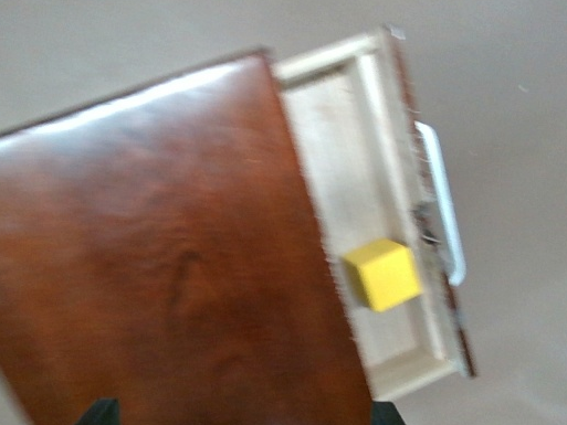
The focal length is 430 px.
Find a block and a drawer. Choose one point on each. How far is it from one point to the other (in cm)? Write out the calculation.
Block: at (382, 274), depth ~ 39.7 cm
Drawer: at (353, 142), depth ~ 40.9 cm
Difference across the image ~ 12.8 cm
Depth difference = 40.9 - 39.7 = 1.2 cm
Distance = sqrt(difference across the image**2 + depth difference**2) = sqrt(12.8**2 + 1.2**2) = 12.9 cm
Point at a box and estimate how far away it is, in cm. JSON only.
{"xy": [132, 297], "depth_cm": 30.7}
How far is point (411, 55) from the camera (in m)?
0.511
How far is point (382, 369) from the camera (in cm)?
46.3
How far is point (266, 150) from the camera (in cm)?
30.2
